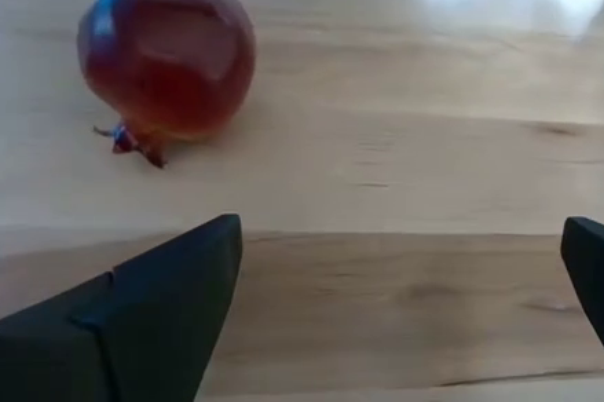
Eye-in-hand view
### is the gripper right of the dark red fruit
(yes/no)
Yes.

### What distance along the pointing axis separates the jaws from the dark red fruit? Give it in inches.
Roughly 0.8 in.

